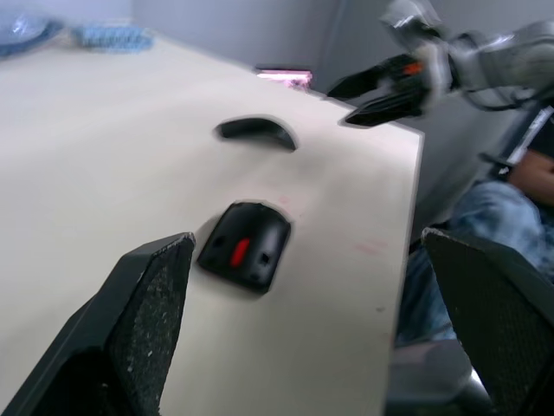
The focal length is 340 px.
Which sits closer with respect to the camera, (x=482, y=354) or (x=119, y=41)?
(x=482, y=354)

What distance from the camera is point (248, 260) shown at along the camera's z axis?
251 mm

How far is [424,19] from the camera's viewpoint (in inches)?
14.38

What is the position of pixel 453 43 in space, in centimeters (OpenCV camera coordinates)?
(19.9, -18.8, 38.2)

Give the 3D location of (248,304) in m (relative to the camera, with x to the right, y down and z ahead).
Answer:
(-0.020, 0.067, 0.239)

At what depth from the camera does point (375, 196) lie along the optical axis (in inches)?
16.34

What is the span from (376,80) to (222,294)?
12.31 inches

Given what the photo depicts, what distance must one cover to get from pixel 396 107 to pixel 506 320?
346 millimetres

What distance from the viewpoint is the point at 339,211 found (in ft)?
1.215

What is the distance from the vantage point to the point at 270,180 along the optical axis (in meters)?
0.391

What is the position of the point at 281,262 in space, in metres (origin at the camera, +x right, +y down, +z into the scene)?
(0.003, 0.044, 0.283)

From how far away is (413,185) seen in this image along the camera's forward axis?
470mm

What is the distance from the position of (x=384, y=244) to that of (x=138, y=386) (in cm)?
30.4

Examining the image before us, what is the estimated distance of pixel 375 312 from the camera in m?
0.260

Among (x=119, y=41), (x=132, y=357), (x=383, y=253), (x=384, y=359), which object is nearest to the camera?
(x=132, y=357)

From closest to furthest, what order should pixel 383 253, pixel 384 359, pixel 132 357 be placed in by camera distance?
pixel 132 357 → pixel 384 359 → pixel 383 253

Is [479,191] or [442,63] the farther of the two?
[479,191]

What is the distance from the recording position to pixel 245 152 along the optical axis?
1.439ft

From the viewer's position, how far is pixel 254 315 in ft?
0.764

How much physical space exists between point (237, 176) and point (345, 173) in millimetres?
152

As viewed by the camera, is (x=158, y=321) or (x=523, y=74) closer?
(x=158, y=321)

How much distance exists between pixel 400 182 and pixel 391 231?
130mm
